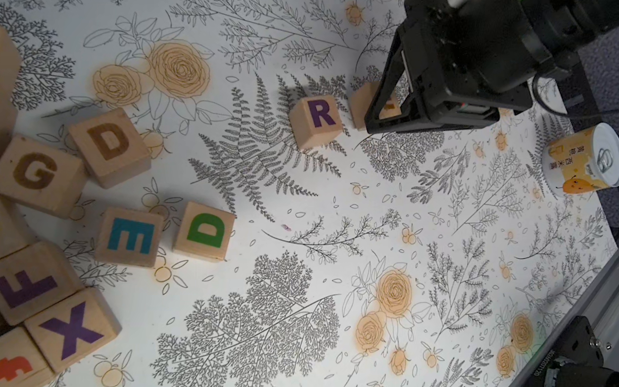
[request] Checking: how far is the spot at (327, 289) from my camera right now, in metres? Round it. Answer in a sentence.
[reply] The z-distance from the camera to the spot at (327, 289) is 0.27 metres.
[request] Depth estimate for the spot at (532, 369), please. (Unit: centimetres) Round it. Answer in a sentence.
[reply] Measured from the camera, the spot at (532, 369) is 35 centimetres away.
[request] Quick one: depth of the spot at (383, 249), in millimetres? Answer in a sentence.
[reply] The spot at (383, 249) is at a depth of 300 millimetres.
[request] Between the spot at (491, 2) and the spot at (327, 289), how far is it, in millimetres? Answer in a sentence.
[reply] Taking depth into account, the spot at (327, 289) and the spot at (491, 2) are 211 millimetres apart.
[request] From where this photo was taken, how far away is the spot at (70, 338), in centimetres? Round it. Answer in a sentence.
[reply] From the viewpoint of this photo, the spot at (70, 338) is 18 centimetres away.
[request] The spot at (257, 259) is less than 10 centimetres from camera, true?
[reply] no
